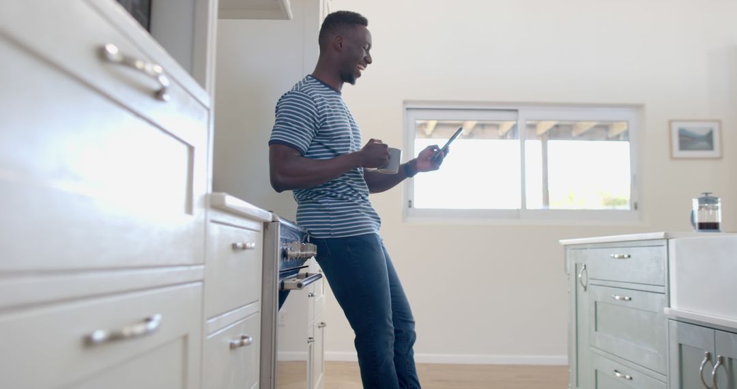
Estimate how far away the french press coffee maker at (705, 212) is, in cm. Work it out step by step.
Edges: (706, 192), (706, 232)
Real size ≈ 17.1 cm
Size in pixels = 232 − 192 = 40 px
Focal length ≈ 610 px
Depth = focal length × real size / size in pixels = 610 × 17.1 / 40 = 260.8 cm
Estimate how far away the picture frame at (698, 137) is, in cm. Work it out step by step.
Edges: (670, 139), (720, 139)
Real size ≈ 34.7 cm
Size in pixels = 720 − 670 = 50 px
Depth = focal length × real size / size in pixels = 610 × 34.7 / 50 = 423.3 cm
